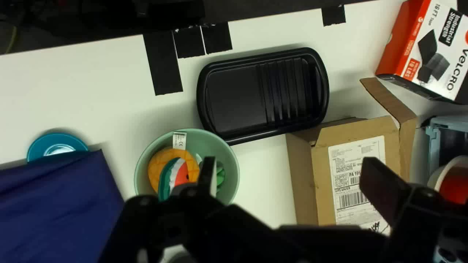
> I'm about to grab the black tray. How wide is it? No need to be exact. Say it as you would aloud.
Fifteen centimetres.
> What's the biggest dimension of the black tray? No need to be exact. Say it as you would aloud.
Twenty-six centimetres.
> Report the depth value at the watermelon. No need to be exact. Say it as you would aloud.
Thirty-nine centimetres.
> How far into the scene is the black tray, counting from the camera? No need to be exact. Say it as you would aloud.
Fifty-one centimetres.
